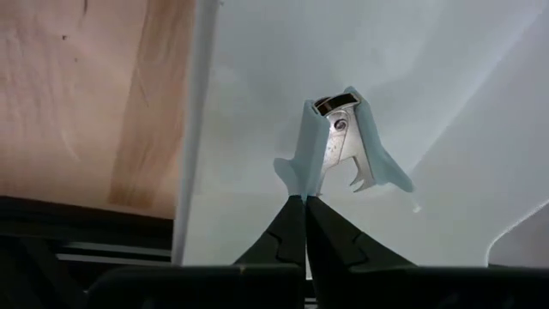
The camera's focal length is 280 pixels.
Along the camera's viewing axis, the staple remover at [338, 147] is 11 cm out.
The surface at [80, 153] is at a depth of 13 cm.
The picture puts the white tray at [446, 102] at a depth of 14 cm.
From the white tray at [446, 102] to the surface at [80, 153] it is 18 cm.
